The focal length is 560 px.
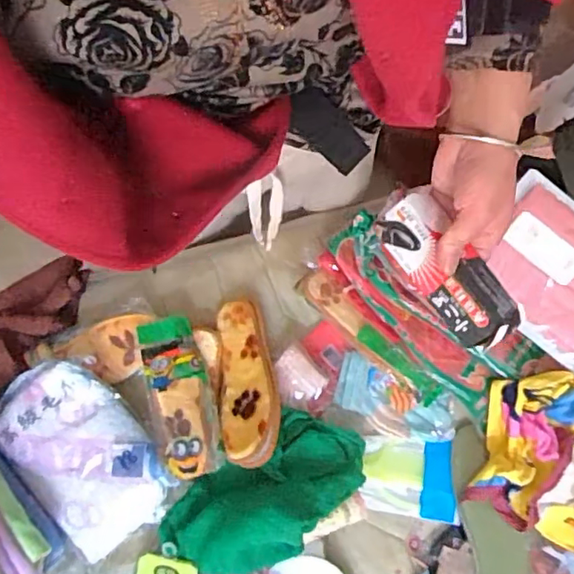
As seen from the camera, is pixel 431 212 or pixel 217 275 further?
pixel 217 275

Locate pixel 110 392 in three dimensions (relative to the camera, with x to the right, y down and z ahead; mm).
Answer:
(-197, 118, 625)

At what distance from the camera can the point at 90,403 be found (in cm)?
61.9

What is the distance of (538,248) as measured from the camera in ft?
2.054

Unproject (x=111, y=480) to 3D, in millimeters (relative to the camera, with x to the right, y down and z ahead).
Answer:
(-186, 205, 598)

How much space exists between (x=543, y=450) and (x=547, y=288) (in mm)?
178

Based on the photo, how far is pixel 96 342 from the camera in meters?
0.664

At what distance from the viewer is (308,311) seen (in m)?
0.704

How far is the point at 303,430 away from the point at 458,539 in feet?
0.687

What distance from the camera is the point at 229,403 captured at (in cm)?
63.4

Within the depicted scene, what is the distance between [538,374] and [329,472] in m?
0.256

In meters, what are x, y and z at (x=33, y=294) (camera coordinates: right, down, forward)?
(-0.302, 0.008, 0.668)

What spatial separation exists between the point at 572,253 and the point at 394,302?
0.648ft

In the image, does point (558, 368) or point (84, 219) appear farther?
point (558, 368)

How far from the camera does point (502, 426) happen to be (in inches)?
24.92

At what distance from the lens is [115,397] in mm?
625

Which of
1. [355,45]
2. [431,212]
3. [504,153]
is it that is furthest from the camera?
[431,212]

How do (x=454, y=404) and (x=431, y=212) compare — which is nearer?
(x=431, y=212)

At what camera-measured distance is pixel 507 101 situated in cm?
40.0

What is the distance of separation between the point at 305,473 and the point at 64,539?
271mm

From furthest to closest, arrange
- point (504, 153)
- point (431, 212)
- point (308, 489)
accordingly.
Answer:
point (308, 489), point (431, 212), point (504, 153)

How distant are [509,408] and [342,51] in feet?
1.471

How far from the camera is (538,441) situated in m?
0.608
